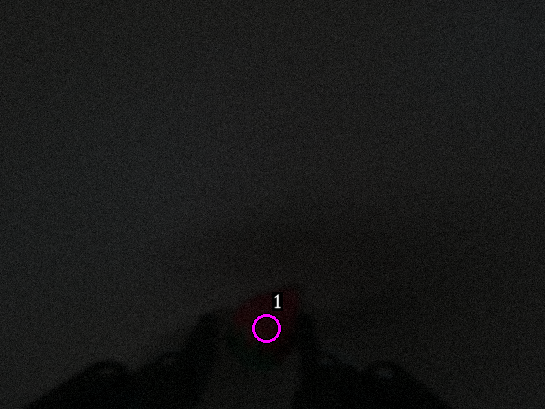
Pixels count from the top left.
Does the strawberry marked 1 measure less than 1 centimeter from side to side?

No

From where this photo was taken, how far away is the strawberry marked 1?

14.1 centimeters

